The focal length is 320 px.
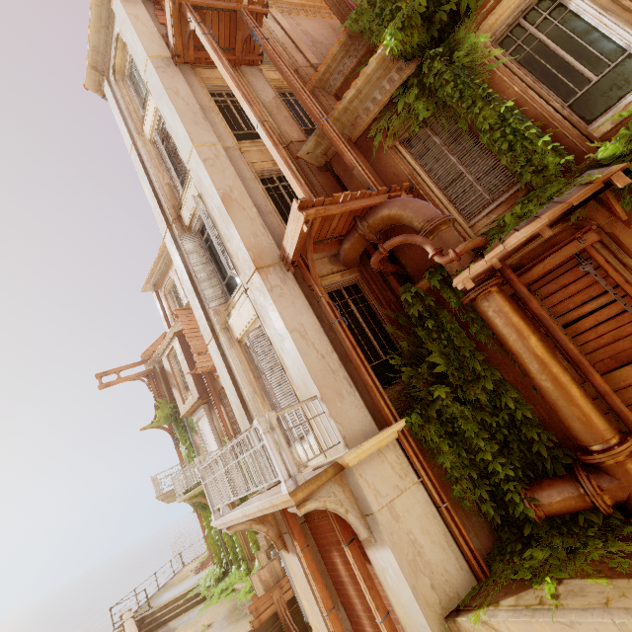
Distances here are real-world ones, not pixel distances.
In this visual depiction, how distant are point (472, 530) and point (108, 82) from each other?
57.1ft

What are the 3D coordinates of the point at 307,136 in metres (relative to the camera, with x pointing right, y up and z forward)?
(-0.25, 5.41, 9.54)

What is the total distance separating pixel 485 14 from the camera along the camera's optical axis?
5.93 metres

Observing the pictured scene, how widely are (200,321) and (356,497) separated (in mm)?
5926

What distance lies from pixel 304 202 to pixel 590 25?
5707 mm

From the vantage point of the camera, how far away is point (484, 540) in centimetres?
510

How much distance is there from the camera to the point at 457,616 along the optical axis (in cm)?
428

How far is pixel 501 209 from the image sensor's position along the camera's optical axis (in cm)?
609

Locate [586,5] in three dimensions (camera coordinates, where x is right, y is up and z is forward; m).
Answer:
(4.50, 5.18, 5.27)

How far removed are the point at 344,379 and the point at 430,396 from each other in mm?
1597

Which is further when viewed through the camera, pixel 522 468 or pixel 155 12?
pixel 155 12

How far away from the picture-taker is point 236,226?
270 inches

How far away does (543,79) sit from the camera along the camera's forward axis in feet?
19.0

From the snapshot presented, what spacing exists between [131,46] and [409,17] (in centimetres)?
867

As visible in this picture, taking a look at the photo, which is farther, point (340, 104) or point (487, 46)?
point (340, 104)

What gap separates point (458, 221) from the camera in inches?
254

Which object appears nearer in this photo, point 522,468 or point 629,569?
point 629,569

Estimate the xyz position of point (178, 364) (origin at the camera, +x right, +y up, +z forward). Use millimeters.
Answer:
(-7806, -2770, 17906)

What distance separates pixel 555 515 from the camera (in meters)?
4.78

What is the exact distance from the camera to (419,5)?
6.02 meters

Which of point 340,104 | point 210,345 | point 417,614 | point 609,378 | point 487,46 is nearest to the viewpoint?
point 417,614

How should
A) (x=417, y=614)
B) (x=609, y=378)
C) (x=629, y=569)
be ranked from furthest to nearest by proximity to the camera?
1. (x=609, y=378)
2. (x=417, y=614)
3. (x=629, y=569)

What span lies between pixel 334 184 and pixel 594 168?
547 centimetres
